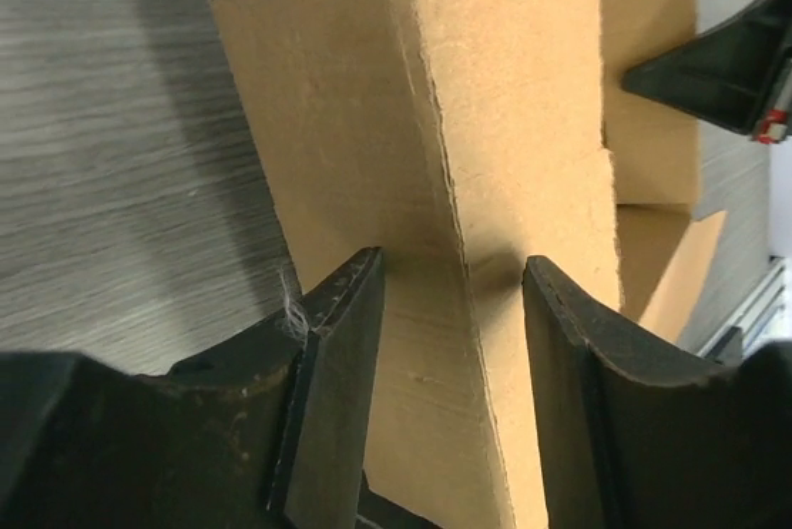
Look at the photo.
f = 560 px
Distance of the box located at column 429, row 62 from the gripper fingertips, in mm? Answer: 51 mm
